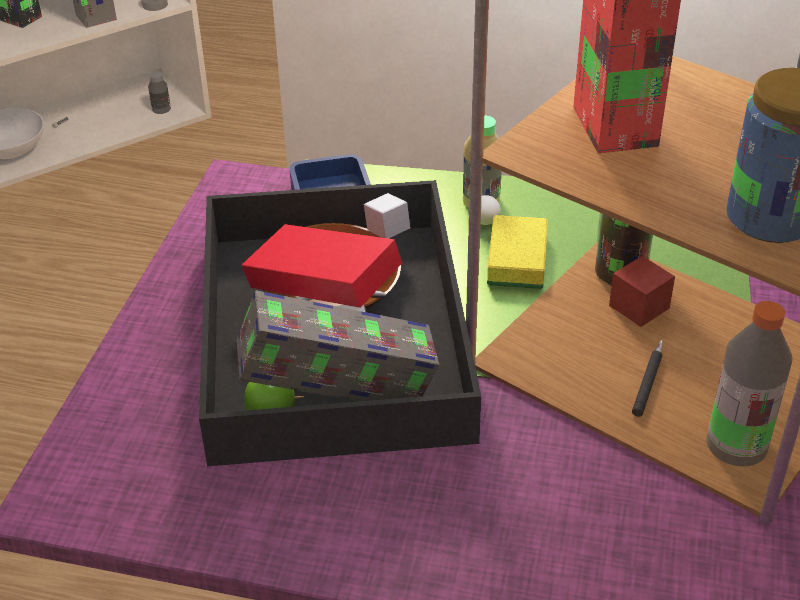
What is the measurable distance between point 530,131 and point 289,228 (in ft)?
1.228

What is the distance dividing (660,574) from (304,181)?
0.783m

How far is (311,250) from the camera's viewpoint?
4.809 ft

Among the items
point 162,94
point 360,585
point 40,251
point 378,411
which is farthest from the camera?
point 162,94

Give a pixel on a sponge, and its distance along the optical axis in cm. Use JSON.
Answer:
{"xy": [517, 252], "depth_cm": 156.1}

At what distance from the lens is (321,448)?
133.6 cm

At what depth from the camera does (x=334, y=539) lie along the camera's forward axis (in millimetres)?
1262

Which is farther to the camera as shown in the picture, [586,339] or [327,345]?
[586,339]

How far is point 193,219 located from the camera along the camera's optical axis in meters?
1.679

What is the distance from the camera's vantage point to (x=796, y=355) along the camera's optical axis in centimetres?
144.7

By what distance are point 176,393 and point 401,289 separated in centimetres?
31.6

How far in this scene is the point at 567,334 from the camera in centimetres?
148.0

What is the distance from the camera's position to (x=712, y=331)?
4.858ft

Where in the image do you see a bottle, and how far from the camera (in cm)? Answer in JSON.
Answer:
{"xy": [750, 389], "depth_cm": 124.4}

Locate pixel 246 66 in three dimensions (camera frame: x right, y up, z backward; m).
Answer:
(-0.405, 0.616, -3.230)

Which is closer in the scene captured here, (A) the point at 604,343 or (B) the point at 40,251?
(A) the point at 604,343

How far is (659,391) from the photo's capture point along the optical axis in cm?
140.5

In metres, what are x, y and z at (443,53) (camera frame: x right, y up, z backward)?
(0.070, 0.397, -1.971)

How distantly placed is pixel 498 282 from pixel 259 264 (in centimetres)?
30.7
